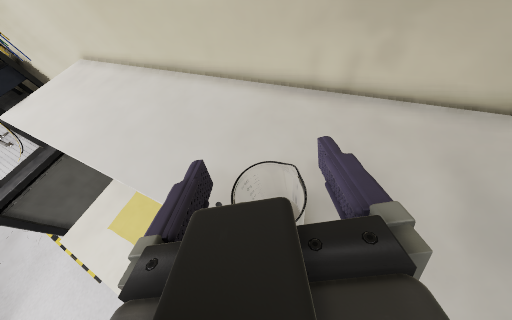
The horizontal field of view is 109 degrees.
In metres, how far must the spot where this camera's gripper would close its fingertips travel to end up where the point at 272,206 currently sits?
0.106

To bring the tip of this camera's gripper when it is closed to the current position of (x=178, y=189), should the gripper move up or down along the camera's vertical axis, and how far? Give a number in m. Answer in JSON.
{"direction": "down", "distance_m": 0.018}

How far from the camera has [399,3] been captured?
8.87 inches

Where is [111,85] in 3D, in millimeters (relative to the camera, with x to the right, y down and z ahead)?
(-424, -219, 544)

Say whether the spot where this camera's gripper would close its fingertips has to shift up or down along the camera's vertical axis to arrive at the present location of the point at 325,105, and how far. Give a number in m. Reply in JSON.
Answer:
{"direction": "up", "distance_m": 0.103}

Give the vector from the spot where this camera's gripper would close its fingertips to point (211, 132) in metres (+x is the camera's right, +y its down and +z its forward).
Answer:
(-0.091, -0.056, 0.203)

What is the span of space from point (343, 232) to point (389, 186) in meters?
0.232

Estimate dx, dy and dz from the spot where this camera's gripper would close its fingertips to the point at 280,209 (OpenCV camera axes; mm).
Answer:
(2, 12, -107)

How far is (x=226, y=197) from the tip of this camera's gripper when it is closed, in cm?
14.4

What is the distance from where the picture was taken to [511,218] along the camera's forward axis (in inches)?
7.97

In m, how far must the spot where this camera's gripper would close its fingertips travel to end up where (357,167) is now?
0.075

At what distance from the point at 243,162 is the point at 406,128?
259 millimetres

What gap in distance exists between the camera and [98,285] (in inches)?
61.25

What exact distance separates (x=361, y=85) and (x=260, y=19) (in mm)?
208

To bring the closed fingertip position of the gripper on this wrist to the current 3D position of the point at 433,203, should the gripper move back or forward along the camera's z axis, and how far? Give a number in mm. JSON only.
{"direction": "forward", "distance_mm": 66}

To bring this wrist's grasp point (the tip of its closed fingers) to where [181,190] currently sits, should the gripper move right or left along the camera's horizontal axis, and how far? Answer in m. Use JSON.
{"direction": "left", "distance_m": 0.054}

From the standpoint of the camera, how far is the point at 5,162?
114.3cm

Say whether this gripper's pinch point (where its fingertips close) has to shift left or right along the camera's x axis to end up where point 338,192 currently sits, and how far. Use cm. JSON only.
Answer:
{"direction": "right", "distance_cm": 4.6}

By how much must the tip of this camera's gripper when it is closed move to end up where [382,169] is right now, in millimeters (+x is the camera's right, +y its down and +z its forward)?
(172, 11, 100)

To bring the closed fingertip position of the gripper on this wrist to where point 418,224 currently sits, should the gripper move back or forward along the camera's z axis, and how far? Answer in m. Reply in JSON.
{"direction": "forward", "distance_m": 0.058}
